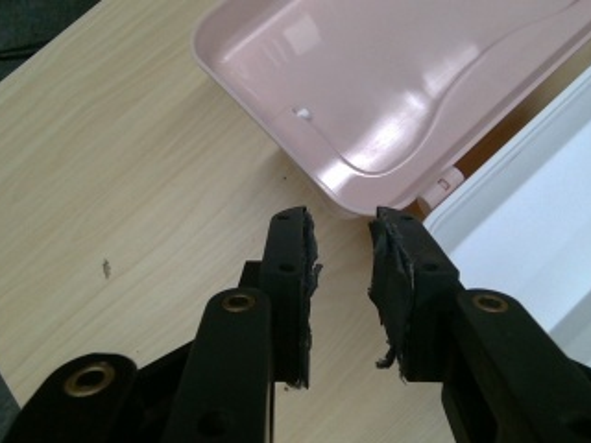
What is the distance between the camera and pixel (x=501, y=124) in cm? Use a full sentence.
Measured from the camera, pixel (x=501, y=124) is 30.0 cm away.
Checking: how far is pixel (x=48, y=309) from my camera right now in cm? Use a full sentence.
Looking through the camera, pixel (x=48, y=309) is about 32.0 cm away.
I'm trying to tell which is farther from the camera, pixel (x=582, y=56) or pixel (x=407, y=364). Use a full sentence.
Of pixel (x=582, y=56) and pixel (x=407, y=364), the one farther from the camera is pixel (x=582, y=56).
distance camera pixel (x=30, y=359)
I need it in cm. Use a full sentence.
The range from the camera to pixel (x=30, y=359) is 31.2 cm.
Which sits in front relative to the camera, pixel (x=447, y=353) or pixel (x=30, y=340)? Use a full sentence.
Between pixel (x=447, y=353) and pixel (x=30, y=340), the one more in the foreground is pixel (x=447, y=353).
